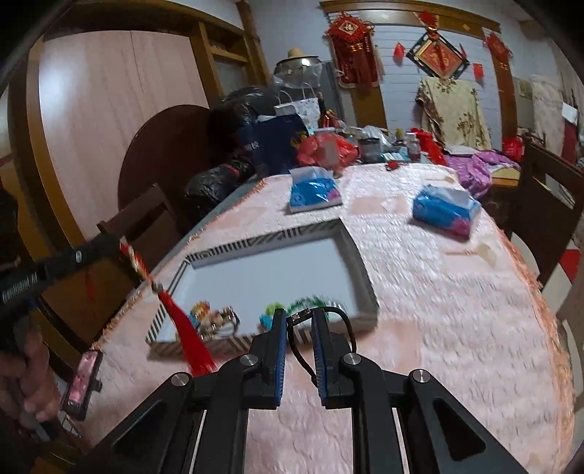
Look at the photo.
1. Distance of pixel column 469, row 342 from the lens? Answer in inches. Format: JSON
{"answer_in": 7.5}
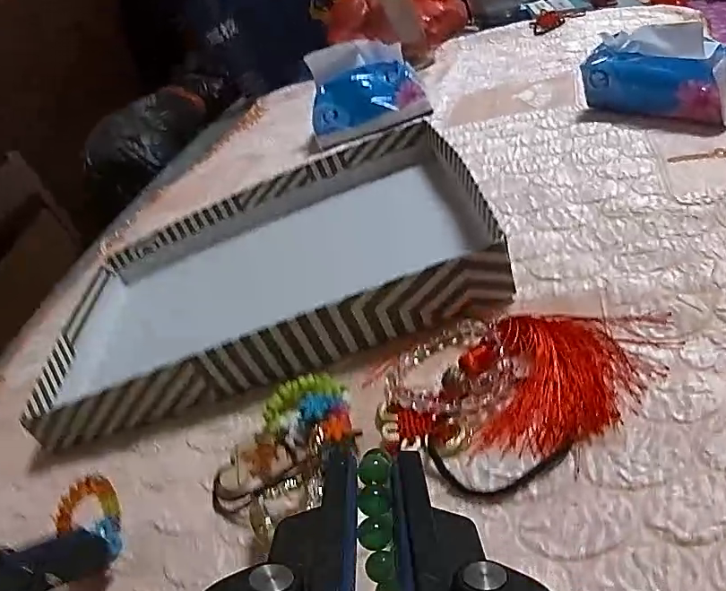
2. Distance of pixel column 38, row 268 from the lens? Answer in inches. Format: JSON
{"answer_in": 37.1}
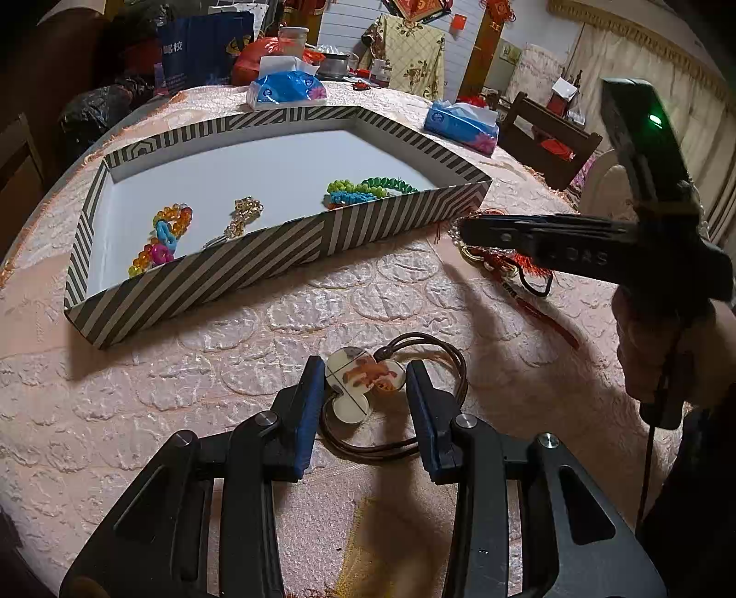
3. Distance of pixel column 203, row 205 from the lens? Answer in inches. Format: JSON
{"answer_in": 7.4}
